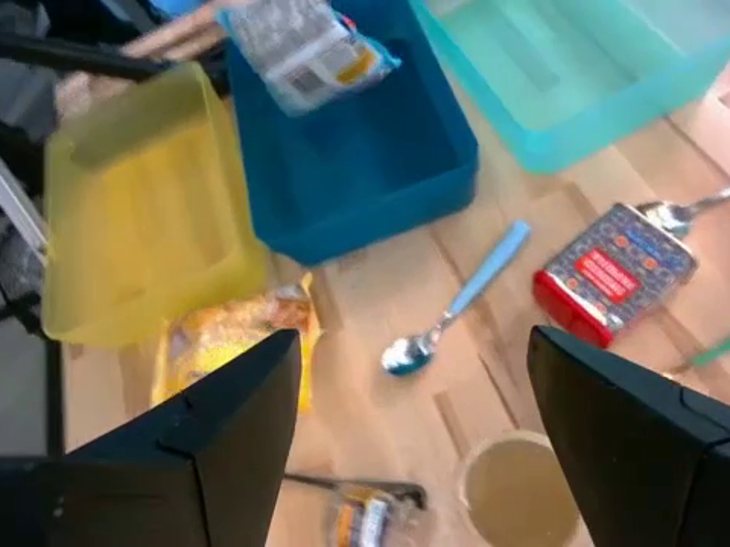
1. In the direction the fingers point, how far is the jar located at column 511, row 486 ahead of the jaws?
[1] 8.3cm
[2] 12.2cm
1
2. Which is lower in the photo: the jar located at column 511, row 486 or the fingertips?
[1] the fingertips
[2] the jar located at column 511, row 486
2
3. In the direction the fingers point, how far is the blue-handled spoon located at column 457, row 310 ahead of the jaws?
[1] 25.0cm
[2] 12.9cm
1
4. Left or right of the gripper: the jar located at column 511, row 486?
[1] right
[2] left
1
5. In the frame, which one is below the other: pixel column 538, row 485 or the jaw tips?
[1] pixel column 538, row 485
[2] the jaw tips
1
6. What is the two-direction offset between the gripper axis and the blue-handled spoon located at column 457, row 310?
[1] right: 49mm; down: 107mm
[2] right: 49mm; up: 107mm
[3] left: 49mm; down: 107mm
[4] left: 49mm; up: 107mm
1
